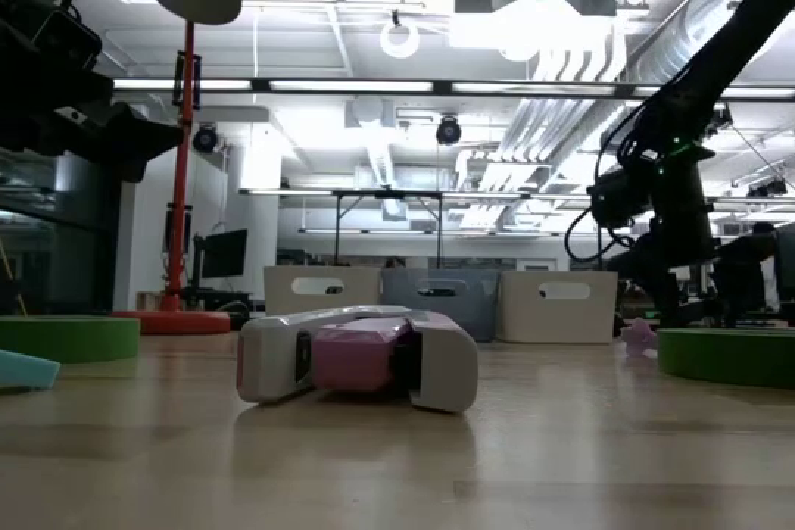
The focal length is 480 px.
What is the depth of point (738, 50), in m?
0.533
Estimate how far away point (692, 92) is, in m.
0.567
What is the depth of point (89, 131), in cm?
40.3
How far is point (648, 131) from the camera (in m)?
0.586
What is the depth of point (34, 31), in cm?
36.0
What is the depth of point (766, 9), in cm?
51.0
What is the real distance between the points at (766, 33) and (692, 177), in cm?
16.8
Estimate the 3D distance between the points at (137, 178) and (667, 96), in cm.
59.1
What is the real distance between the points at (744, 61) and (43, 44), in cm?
68.8
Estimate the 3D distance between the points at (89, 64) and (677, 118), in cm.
61.0
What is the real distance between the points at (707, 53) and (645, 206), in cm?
18.7
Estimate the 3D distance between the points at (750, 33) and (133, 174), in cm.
64.5
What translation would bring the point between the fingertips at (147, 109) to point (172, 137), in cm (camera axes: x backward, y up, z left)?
-3.5, -1.1, -0.1
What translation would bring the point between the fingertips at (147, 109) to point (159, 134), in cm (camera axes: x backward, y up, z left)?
-3.9, -0.8, 1.2
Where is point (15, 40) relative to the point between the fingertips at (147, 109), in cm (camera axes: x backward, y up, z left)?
4.3, 3.1, 6.2
